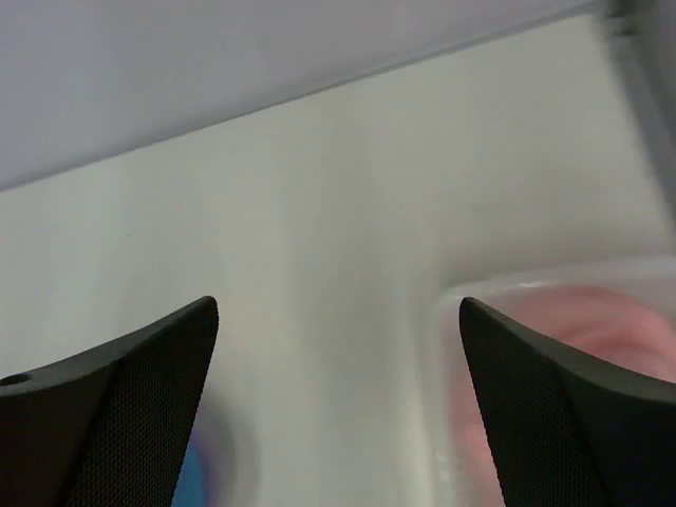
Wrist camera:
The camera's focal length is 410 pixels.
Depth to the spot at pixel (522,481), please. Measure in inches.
3.9 in.

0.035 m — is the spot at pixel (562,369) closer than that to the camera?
No.

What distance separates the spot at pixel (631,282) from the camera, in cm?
37.3 cm.

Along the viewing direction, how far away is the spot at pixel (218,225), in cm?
60.4 cm.

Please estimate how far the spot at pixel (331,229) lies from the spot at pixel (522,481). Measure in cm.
46.0 cm.

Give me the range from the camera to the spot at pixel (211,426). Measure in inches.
20.7 in.

